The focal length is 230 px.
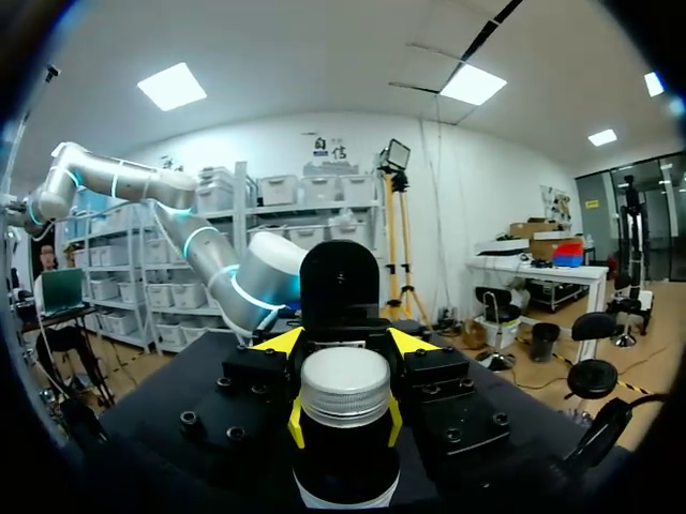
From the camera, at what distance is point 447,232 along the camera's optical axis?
2407mm

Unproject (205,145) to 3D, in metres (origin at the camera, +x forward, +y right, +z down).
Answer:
(2.114, -1.735, -1.312)

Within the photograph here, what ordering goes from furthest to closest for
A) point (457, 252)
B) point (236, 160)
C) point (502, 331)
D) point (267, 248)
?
point (457, 252) > point (236, 160) > point (502, 331) > point (267, 248)

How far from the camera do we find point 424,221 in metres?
2.38

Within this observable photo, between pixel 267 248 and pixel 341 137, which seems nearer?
pixel 267 248

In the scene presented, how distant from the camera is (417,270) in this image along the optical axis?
2366mm

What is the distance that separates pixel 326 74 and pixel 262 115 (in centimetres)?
96.5

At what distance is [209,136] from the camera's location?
211.1 centimetres

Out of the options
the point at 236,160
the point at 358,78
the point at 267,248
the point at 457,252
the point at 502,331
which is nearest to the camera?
the point at 267,248

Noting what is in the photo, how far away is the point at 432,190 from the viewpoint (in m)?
2.39

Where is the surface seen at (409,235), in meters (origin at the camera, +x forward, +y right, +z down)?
(2.360, 0.663, -0.194)

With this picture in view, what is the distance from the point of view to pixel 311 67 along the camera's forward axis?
1512 millimetres

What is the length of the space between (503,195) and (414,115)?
1624 mm

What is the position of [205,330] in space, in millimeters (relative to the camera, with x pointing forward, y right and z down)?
(1591, -1236, 670)

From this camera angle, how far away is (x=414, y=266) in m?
2.36

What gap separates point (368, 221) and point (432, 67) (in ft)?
5.57

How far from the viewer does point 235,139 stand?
7.097 feet

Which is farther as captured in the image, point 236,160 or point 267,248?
point 236,160

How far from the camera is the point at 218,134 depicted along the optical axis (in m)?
2.12

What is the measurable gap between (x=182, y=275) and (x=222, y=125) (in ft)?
5.96

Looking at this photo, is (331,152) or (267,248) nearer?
(267,248)

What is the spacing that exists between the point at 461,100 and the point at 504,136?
1275 millimetres

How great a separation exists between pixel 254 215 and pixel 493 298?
1.96m
